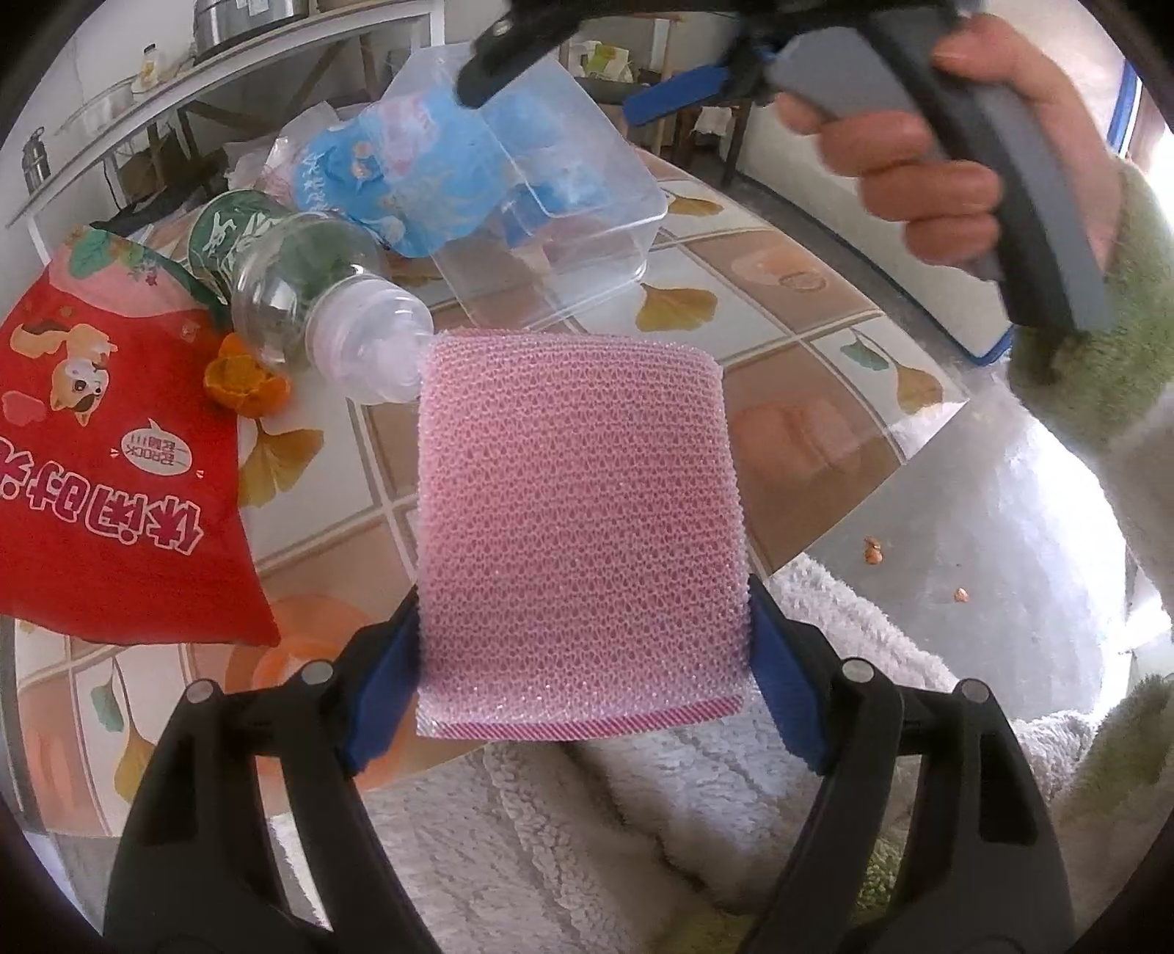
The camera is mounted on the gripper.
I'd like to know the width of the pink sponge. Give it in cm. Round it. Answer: Something like 7 cm.
